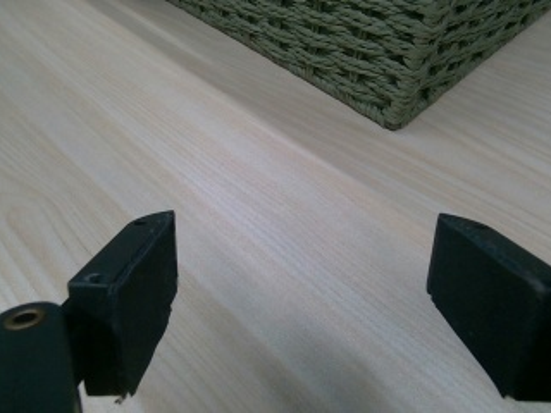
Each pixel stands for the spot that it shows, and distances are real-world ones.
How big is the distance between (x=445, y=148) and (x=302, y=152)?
0.237 ft

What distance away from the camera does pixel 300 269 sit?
151 mm

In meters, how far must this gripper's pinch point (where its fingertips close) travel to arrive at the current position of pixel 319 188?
0.066

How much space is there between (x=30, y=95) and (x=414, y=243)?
0.737ft

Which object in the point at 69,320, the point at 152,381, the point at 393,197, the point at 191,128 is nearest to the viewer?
the point at 69,320

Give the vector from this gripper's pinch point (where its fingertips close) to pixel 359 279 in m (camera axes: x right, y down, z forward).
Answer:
(0.027, 0.023, 0.036)

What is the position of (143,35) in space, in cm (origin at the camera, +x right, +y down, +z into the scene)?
(-9.0, -11.7, 25.2)

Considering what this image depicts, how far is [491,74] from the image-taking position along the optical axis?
22.6 cm

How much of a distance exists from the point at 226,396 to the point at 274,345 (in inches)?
0.92

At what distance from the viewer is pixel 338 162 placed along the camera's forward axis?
185 mm

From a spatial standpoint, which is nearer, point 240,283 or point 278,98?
point 240,283

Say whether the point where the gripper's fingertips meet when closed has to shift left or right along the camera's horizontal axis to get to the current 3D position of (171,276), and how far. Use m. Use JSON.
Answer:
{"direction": "left", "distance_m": 0.032}

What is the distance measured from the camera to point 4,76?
0.224 meters

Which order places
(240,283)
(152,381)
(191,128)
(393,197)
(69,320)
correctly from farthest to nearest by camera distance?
(191,128), (393,197), (240,283), (152,381), (69,320)

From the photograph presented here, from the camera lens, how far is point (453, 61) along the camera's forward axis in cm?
19.4

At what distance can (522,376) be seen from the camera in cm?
7.1

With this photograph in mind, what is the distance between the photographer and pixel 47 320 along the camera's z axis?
0.059m

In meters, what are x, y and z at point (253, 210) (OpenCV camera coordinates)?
(-0.010, 0.002, 0.168)

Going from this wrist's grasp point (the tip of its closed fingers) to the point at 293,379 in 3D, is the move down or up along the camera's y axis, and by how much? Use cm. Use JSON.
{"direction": "down", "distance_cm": 5.3}

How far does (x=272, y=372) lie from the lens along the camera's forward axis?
0.422 ft

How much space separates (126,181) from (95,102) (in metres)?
0.067

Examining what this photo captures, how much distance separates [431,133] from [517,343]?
0.478ft

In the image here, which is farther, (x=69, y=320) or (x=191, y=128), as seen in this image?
(x=191, y=128)

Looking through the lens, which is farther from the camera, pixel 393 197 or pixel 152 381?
pixel 393 197

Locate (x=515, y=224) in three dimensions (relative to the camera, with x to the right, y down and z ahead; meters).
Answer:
(0.104, 0.008, 0.164)

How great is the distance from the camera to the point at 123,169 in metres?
0.181
